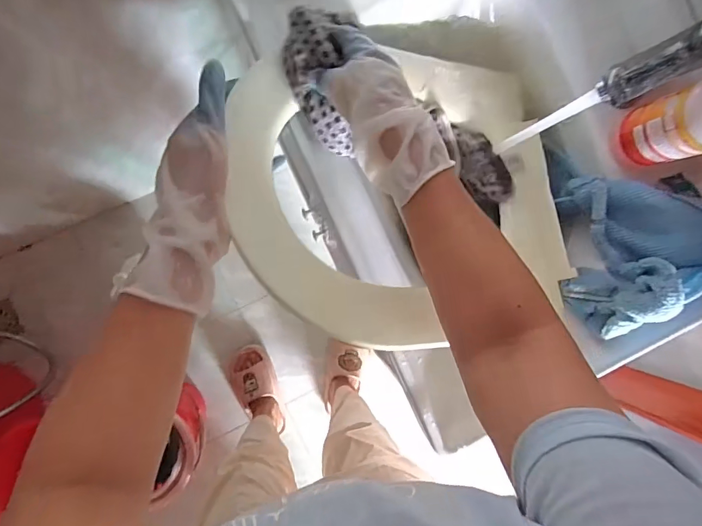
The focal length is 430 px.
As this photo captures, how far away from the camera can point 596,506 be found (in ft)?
0.645

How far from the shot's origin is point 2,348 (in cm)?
112.0

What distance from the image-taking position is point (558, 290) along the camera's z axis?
526 mm

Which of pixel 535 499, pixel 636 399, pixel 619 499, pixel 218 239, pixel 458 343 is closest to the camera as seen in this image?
pixel 619 499

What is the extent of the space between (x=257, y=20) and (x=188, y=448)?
809 millimetres

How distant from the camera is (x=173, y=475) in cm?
86.4

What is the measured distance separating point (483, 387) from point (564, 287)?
0.941 ft

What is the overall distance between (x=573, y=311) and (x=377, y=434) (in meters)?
0.430

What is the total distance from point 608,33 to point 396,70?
0.324m

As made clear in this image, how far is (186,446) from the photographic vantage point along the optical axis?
0.885 meters

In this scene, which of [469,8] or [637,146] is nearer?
[637,146]

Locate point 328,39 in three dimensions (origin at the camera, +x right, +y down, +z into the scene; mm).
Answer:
(-21, -213, 406)

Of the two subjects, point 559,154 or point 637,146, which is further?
point 559,154

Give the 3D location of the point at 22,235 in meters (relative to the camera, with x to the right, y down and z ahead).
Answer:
(-0.824, -0.069, 1.071)

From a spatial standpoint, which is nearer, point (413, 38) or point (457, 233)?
point (457, 233)

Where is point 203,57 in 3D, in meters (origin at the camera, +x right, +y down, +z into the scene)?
(-0.206, -0.289, 0.598)

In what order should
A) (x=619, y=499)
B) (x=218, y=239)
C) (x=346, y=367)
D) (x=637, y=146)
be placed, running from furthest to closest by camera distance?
(x=346, y=367) > (x=637, y=146) > (x=218, y=239) > (x=619, y=499)

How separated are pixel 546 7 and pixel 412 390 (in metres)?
0.506

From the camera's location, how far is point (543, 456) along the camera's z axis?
0.234 m

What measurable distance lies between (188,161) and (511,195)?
15.19 inches

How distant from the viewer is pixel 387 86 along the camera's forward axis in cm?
37.5

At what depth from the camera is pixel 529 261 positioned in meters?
0.533

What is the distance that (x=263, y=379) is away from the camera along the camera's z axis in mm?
1130
